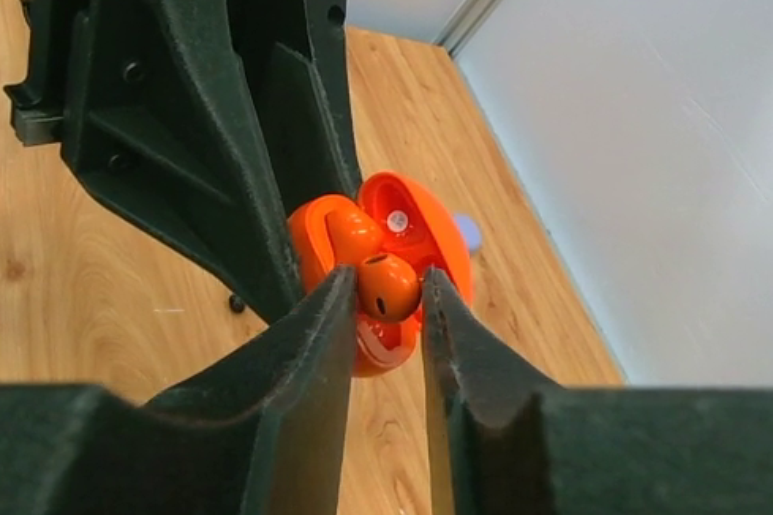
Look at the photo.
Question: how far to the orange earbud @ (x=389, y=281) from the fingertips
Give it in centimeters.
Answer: 0.8 cm

